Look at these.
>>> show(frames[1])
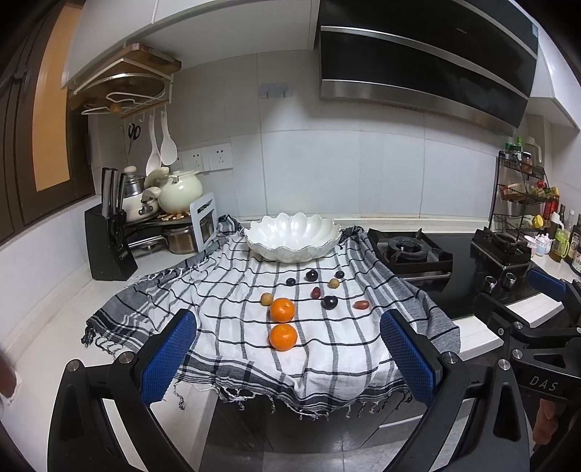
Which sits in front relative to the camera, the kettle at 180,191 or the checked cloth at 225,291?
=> The checked cloth is closest.
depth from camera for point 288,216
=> That's 77.2 cm.
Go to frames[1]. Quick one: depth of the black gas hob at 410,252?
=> Estimated at 51.3 cm.
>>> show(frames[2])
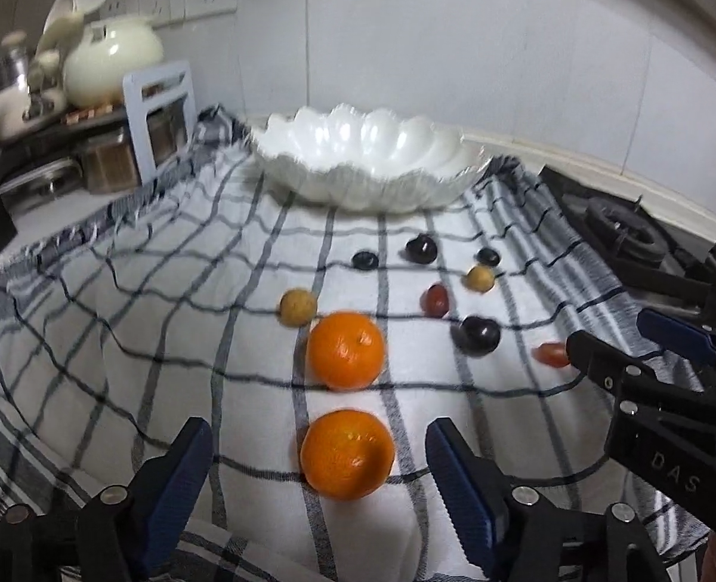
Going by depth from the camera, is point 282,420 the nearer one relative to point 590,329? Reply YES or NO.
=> YES.
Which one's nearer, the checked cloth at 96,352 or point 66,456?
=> Looks like point 66,456.
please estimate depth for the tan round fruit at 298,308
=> The camera is 24.2 cm from the tan round fruit at 298,308.
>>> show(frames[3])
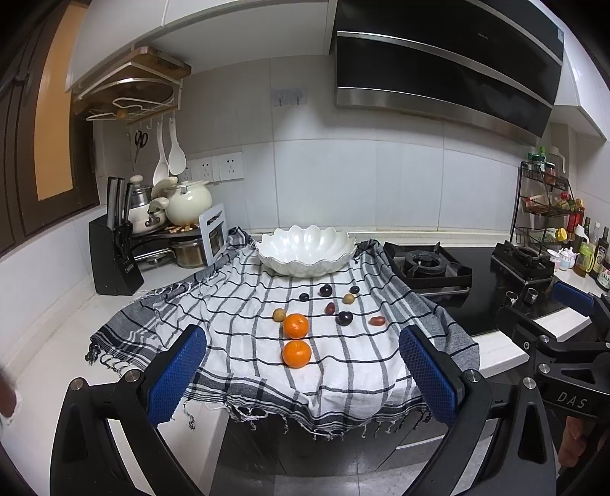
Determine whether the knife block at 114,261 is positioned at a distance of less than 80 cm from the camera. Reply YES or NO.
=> YES.
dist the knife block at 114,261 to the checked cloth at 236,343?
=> That's roughly 42.4 cm.
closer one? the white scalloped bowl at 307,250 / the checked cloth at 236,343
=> That would be the checked cloth.
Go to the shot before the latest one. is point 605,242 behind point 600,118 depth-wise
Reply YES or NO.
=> NO.
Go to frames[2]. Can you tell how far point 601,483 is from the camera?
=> Close to 16.4 cm.
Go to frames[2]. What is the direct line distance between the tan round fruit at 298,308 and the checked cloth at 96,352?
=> About 15.5 cm apart.
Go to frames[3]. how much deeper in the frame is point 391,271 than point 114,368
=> It's 23.0 cm deeper.
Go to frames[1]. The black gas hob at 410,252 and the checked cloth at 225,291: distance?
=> I'd say 46.8 cm.
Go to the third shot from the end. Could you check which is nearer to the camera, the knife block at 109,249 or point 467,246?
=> That would be the knife block at 109,249.
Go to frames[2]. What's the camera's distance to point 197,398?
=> I'd say 19.8 cm.
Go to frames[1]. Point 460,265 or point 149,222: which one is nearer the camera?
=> That's point 460,265.
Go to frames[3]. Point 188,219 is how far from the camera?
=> It's roughly 64.1 cm from the lens.
